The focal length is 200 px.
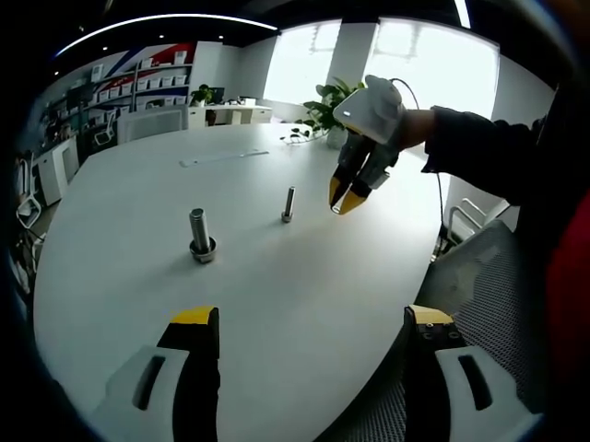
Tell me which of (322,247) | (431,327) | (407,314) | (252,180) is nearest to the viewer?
(431,327)

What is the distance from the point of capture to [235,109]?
2.676m

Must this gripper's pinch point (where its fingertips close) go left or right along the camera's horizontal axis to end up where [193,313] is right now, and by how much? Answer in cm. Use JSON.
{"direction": "left", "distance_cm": 6.9}

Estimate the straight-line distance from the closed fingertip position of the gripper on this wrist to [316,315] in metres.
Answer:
0.090

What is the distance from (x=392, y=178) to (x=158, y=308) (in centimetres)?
78.4

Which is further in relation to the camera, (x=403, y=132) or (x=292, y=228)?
(x=292, y=228)

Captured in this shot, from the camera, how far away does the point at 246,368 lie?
13.3cm

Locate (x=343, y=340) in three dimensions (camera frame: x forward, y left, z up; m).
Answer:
(0.177, -0.038, -0.119)

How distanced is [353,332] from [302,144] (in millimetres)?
804

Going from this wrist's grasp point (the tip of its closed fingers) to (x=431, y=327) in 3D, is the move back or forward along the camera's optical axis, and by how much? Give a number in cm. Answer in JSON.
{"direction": "back", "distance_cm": 4.0}

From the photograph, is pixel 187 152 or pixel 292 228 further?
pixel 187 152

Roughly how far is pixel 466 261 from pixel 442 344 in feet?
0.837

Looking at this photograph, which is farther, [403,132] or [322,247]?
[322,247]

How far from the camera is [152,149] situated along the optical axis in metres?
0.522

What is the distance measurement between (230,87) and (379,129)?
18.105ft

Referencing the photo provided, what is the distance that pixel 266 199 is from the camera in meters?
0.371

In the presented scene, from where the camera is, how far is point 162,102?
2.643m

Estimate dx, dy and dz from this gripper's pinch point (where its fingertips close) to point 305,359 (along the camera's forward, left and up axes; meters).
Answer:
(0.037, 0.005, -0.067)

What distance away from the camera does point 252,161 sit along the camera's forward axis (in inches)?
20.92

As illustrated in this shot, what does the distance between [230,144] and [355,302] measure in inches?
26.95

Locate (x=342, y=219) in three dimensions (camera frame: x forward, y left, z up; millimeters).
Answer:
(367, -68, 12)

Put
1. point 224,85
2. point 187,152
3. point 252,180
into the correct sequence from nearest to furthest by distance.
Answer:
point 252,180, point 187,152, point 224,85

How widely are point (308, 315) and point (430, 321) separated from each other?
139 millimetres

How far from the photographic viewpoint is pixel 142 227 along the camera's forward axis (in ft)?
0.754

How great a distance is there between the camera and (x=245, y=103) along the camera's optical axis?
2893mm

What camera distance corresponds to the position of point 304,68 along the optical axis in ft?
9.418

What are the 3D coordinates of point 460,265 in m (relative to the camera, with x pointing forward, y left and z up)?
(0.236, -0.245, -0.063)
